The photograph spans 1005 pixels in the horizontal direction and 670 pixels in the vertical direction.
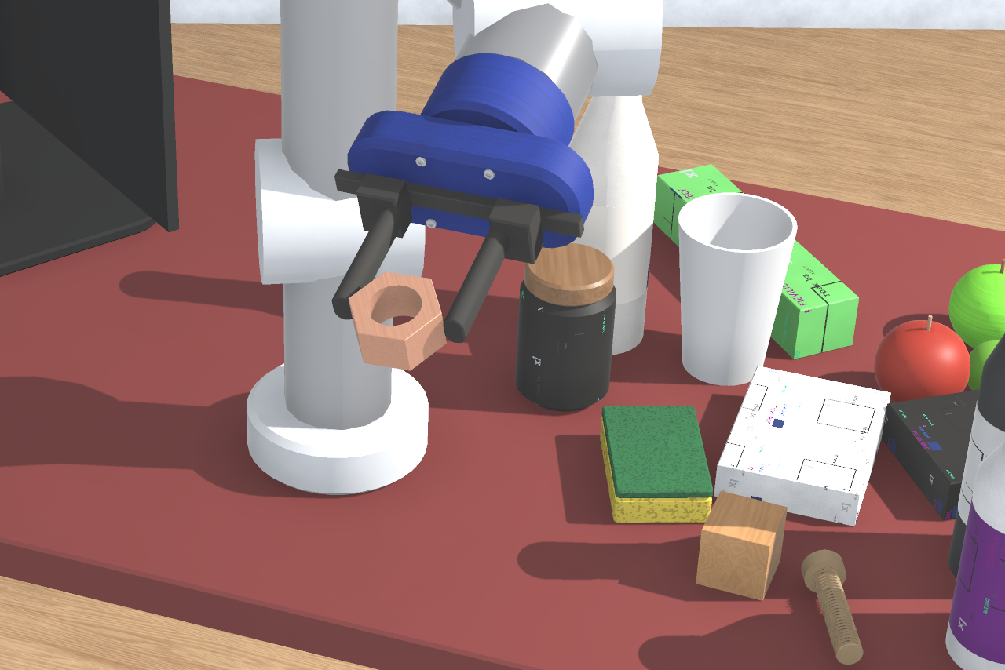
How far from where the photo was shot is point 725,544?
1.355 metres

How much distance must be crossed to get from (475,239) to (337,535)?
360 mm

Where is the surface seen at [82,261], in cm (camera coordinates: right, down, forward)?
(-29.6, -5.2, 165.2)

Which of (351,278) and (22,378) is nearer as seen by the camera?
(351,278)

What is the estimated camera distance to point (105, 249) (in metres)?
1.667

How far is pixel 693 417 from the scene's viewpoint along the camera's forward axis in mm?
1476

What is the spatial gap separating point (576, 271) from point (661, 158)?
6.843ft

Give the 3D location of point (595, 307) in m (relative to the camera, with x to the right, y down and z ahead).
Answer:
(0.059, -0.017, 1.480)

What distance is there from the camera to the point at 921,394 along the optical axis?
1506 millimetres

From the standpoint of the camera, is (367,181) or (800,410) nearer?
(367,181)

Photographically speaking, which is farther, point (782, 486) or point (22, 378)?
point (22, 378)

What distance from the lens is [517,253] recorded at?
1.088 metres

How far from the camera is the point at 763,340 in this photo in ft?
5.059

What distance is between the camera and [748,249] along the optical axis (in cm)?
156.1

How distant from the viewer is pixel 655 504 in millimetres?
1416

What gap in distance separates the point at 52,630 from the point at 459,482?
124.6cm

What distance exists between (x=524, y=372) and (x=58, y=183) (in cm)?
42.2
